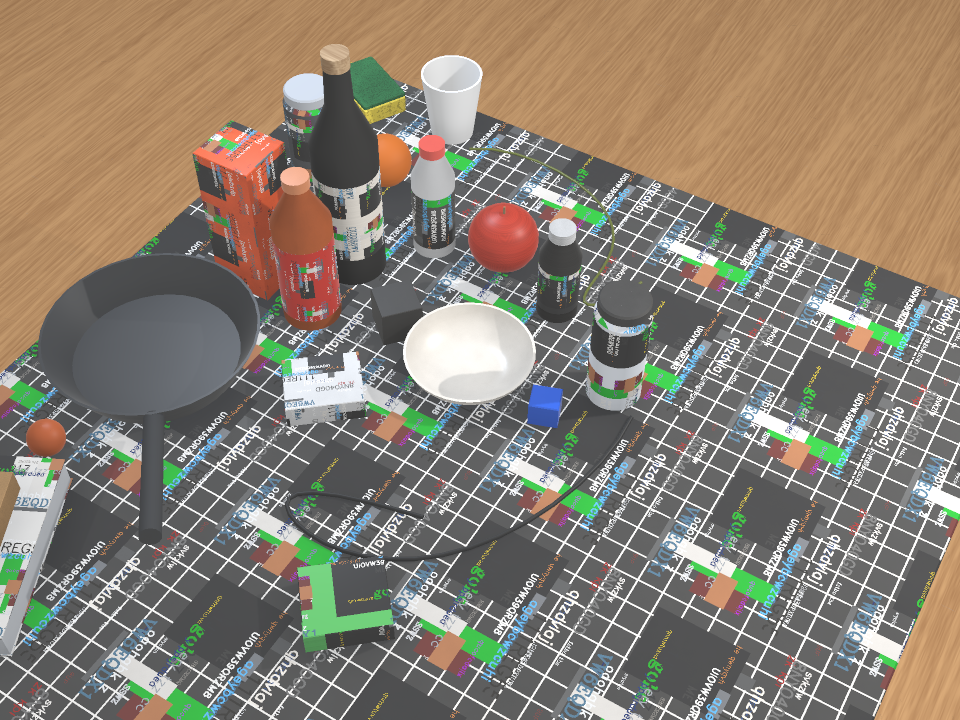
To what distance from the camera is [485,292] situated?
1487 mm

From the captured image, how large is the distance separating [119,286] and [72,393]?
164 millimetres

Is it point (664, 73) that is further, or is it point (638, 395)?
point (664, 73)

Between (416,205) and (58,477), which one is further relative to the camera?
(416,205)

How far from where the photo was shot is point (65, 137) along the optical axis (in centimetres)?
296.4

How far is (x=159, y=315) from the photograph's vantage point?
1.454 m

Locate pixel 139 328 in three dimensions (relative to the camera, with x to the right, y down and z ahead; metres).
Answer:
(-0.388, -0.036, 1.441)

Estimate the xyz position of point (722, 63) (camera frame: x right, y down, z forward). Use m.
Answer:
(0.609, -0.745, 3.172)

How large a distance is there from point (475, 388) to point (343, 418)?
0.486ft

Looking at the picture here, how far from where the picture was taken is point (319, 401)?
1.340m

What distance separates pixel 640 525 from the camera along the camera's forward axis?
1.276 meters

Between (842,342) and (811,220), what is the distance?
4.669 feet

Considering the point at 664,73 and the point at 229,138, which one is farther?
the point at 664,73

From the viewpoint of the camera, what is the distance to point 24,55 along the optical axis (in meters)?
3.172

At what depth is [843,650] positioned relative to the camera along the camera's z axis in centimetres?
118.6

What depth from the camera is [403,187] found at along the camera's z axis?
1.608 metres

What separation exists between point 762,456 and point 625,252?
0.330 metres
